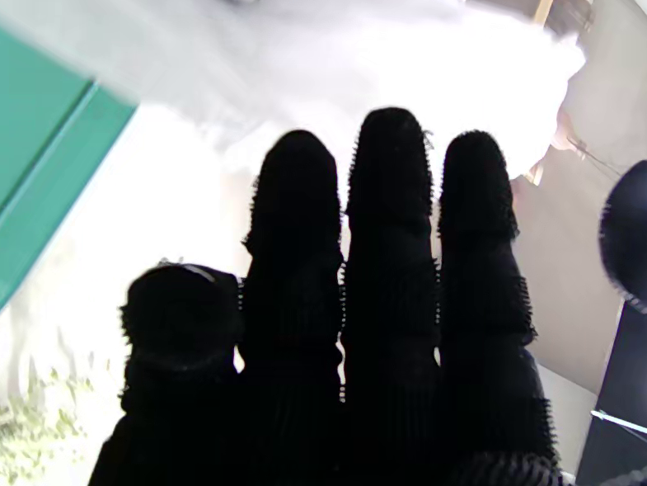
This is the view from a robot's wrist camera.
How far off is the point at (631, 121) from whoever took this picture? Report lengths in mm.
1028 mm.

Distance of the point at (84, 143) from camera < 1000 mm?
Yes.

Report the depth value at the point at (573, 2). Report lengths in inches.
37.7 in.

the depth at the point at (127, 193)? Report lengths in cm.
65.2 cm.

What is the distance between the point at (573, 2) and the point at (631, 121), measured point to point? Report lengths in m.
0.331 m.

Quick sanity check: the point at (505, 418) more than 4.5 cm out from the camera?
Yes.

